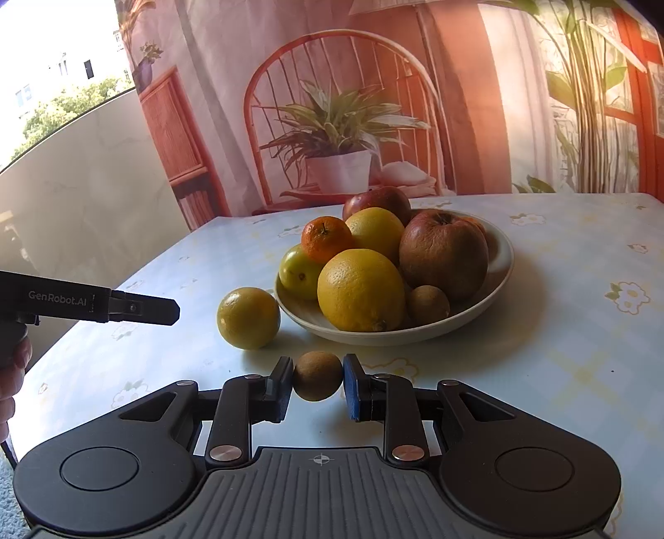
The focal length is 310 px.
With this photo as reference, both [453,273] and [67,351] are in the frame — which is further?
[67,351]

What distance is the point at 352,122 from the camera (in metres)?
0.52

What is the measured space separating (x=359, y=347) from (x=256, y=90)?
594 millimetres

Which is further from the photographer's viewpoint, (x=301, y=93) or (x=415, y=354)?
(x=301, y=93)

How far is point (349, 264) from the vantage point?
19.1 centimetres

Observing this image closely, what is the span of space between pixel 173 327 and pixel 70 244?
35.85 inches

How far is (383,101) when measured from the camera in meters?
0.47

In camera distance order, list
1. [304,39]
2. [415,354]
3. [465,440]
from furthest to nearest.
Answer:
1. [304,39]
2. [415,354]
3. [465,440]

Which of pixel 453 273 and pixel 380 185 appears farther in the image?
pixel 380 185

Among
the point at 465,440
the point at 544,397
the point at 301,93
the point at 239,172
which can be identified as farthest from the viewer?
the point at 239,172

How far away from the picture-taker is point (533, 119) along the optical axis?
0.38 m

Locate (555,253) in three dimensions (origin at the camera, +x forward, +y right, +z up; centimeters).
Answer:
(22.4, 22.0, 3.4)

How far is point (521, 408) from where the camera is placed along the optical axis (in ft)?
0.42

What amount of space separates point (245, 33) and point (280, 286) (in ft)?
1.91

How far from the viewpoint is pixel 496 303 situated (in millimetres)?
200

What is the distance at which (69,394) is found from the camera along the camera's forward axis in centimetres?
24.2

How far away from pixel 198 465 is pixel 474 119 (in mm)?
581

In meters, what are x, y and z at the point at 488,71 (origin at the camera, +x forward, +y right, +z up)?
(0.361, 0.286, 0.367)

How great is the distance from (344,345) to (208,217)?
72.6 centimetres

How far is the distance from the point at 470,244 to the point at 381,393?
0.14 meters

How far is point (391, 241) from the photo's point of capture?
23.2 cm

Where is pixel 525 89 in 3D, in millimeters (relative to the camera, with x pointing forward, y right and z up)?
(351, 350, 338)

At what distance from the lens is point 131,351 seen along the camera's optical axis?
284 millimetres
